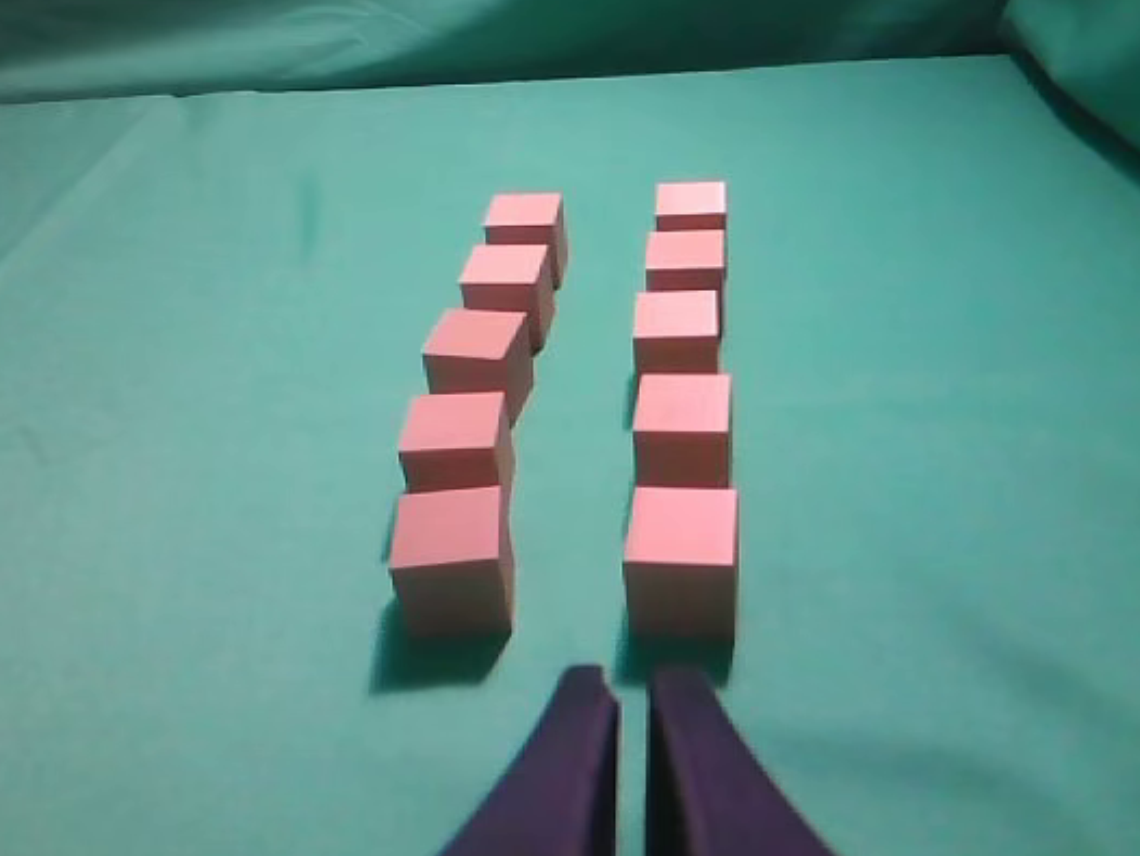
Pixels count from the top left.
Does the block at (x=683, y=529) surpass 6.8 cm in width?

No.

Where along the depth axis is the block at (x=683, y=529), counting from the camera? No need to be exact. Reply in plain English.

Around 29 cm.

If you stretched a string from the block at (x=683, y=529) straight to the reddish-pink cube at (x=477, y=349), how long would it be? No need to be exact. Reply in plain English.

Around 12 cm, point to point.

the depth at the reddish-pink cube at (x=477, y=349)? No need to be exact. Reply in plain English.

The camera is 37 cm from the reddish-pink cube at (x=477, y=349).

